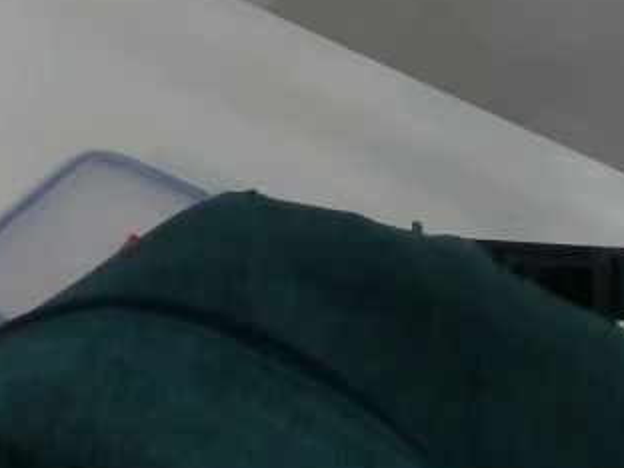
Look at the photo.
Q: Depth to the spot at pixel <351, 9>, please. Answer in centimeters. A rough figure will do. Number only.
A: 159
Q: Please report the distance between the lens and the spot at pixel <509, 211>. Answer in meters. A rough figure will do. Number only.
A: 0.68
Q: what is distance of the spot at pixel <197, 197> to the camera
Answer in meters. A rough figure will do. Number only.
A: 0.55
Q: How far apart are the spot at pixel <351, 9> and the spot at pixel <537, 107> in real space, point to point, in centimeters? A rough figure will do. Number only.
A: 27
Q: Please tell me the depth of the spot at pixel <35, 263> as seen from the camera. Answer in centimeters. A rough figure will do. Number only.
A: 45
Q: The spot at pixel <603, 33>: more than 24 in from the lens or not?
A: yes
